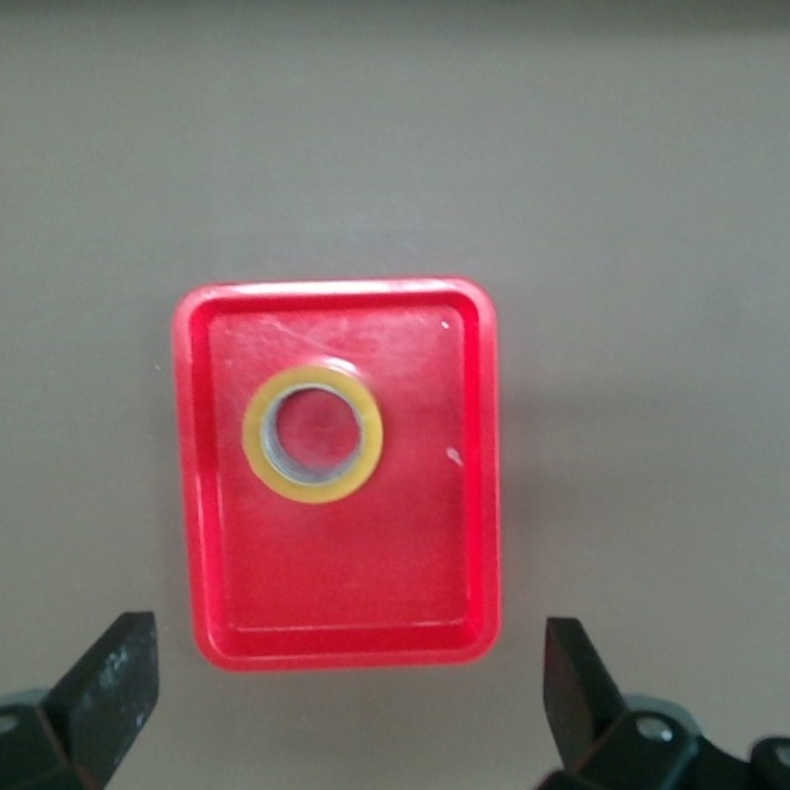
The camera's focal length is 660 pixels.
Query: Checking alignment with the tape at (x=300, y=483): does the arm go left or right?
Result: left
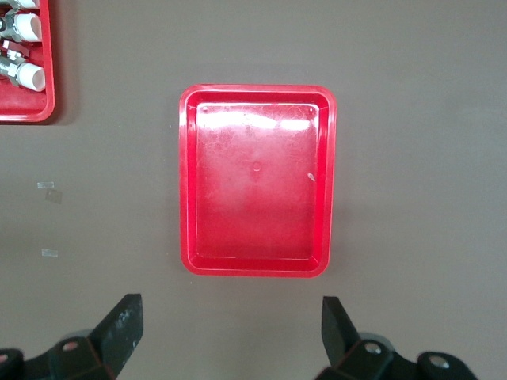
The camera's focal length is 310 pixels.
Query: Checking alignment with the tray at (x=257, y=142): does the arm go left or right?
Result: right
